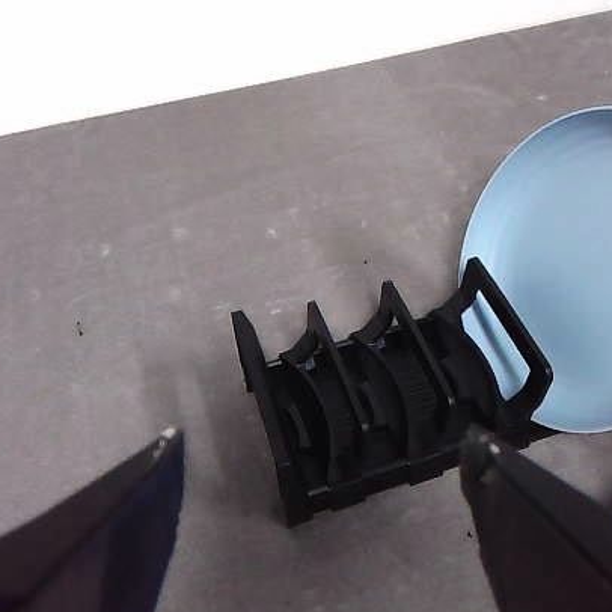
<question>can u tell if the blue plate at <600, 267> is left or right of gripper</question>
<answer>Right, judging by the image.</answer>
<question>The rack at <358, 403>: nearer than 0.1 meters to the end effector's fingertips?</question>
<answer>No.</answer>
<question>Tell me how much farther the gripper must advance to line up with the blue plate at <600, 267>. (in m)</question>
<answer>About 0.308 meters.</answer>
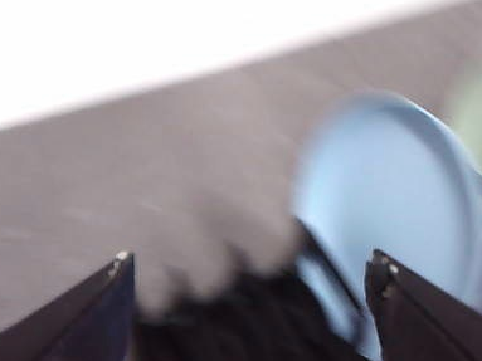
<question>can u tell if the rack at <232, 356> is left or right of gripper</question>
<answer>Left, judging by the image.</answer>
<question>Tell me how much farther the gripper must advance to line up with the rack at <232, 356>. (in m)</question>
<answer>About 0.271 meters.</answer>
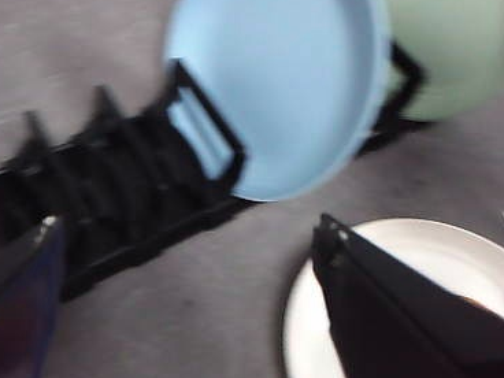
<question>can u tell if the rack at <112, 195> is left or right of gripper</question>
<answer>Left, judging by the image.</answer>
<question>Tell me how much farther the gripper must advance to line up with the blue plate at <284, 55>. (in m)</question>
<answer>About 0.333 meters.</answer>
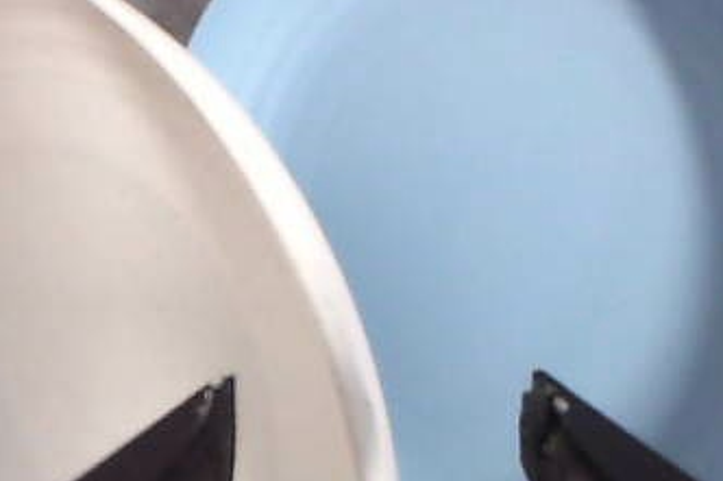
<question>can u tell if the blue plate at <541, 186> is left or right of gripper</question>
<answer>Right, judging by the image.</answer>
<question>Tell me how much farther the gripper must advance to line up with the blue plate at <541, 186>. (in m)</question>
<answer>About 0.139 meters.</answer>
